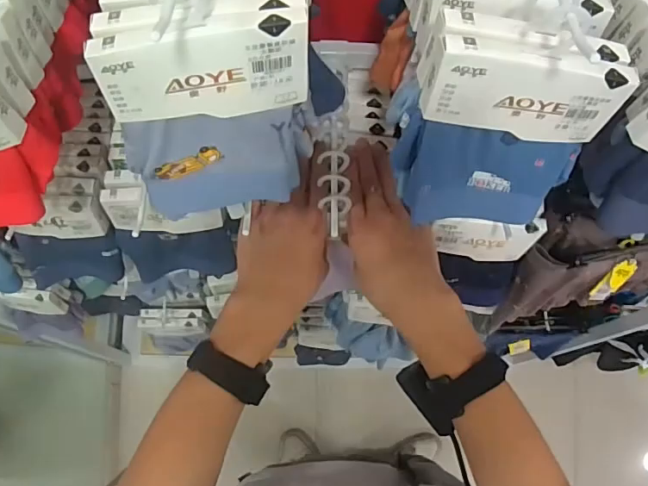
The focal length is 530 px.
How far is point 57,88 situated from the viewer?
364 millimetres

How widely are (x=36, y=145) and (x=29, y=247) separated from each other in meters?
0.286

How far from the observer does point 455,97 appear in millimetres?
289

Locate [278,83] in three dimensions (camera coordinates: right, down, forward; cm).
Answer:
(-2.6, -9.4, 30.1)

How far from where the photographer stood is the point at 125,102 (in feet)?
0.954

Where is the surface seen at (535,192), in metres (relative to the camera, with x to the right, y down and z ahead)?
(0.155, -0.039, 0.368)

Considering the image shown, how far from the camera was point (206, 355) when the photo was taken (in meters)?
0.414

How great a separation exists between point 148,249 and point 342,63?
29.5 cm

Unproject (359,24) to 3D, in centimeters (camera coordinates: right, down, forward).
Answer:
(3.7, -22.9, 52.1)

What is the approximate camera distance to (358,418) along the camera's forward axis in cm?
138.9

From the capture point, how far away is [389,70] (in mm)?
394

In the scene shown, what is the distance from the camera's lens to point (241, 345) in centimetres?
40.7

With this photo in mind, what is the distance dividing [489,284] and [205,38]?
0.457 m

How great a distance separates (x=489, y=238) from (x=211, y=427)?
0.320 meters

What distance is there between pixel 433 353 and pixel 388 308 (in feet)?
0.175

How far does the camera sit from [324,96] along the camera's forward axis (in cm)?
44.0

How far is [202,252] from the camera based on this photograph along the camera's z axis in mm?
588
